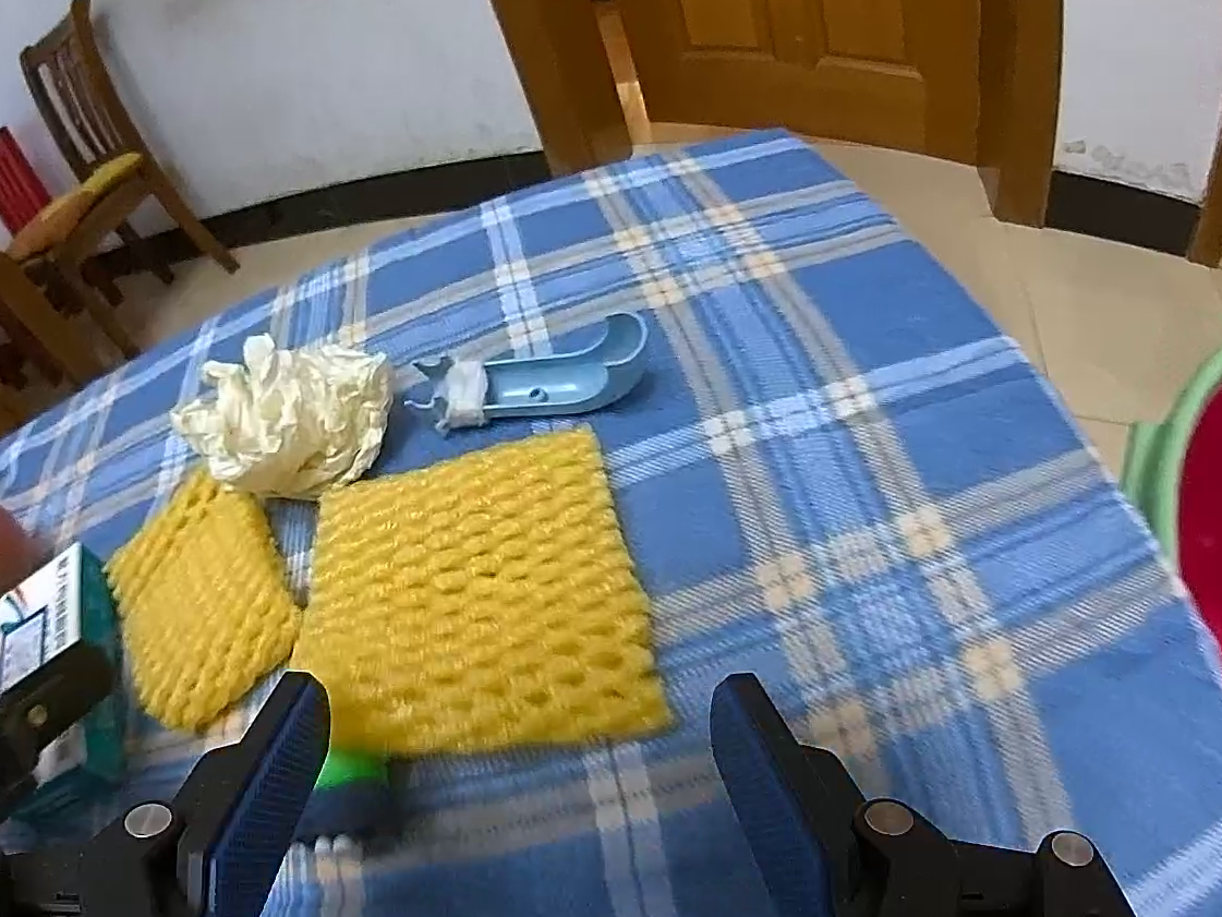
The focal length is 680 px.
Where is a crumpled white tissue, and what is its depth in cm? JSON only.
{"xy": [291, 417], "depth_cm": 18.3}
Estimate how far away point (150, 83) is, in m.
1.251
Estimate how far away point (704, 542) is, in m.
0.158
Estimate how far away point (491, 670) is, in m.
0.132
